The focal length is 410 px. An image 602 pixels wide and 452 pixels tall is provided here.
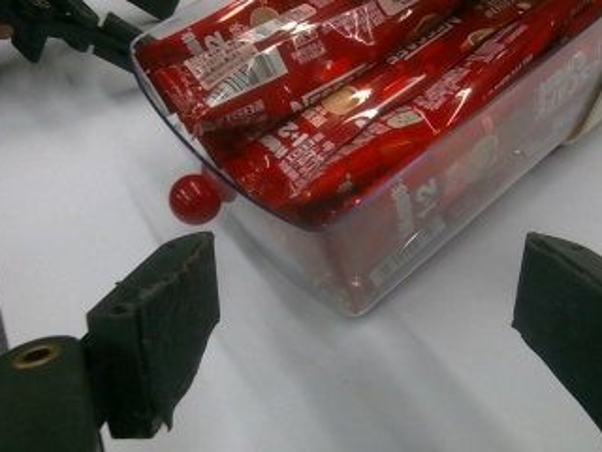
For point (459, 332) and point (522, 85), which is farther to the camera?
point (459, 332)

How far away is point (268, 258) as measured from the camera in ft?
0.523

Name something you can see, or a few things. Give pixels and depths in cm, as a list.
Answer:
- small red knob (194, 198): 13.6 cm

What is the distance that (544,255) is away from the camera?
8.1 cm

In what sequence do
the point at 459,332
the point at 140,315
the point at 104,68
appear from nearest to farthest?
the point at 140,315 → the point at 459,332 → the point at 104,68

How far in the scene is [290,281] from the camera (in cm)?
15.3

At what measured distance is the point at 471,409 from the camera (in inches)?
4.72

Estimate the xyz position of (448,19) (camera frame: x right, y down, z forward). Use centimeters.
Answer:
(6.0, -8.4, 16.1)

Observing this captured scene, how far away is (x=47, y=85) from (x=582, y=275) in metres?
0.298

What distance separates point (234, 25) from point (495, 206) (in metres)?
0.128

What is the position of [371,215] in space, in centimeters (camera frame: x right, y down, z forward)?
(1.8, -0.3, 10.4)

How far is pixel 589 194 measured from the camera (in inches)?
6.47

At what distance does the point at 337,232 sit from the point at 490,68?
7.4 cm

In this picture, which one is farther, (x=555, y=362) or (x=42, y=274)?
(x=42, y=274)

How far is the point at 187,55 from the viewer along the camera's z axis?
158mm

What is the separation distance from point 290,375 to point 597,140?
17.7cm

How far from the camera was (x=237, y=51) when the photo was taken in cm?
15.3

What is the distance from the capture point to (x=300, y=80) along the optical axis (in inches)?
5.81
